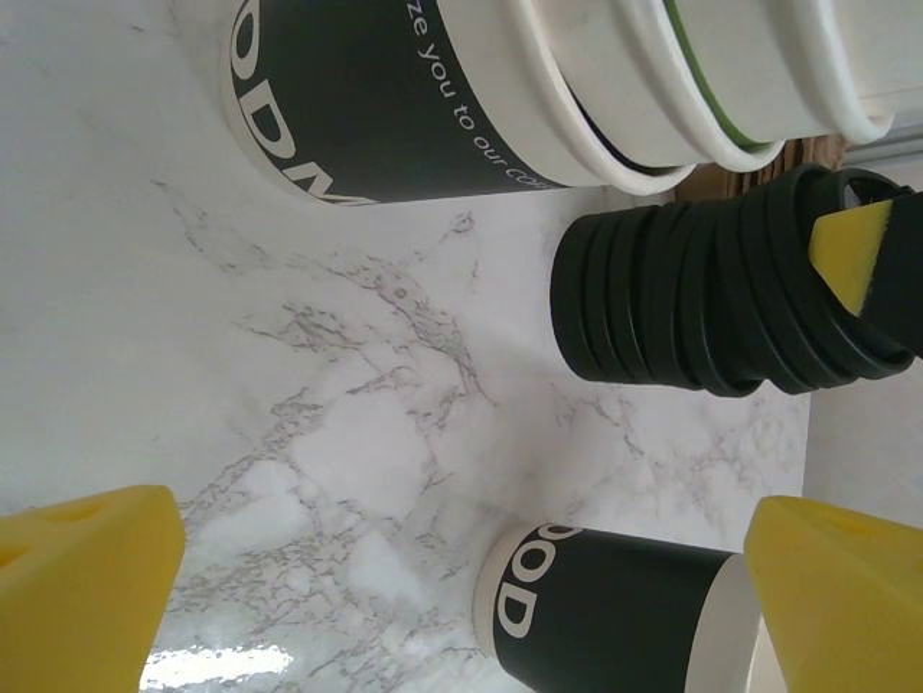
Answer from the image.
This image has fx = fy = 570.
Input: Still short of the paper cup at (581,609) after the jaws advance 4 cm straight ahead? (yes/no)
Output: yes
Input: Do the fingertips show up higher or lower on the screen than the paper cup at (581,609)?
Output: In the picture, the fingertips appear higher than the paper cup at (581,609).
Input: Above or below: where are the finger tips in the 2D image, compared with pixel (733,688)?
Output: In the 2D image, the finger tips are above pixel (733,688).
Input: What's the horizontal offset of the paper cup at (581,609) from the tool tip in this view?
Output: 4.2 cm right, approximately.
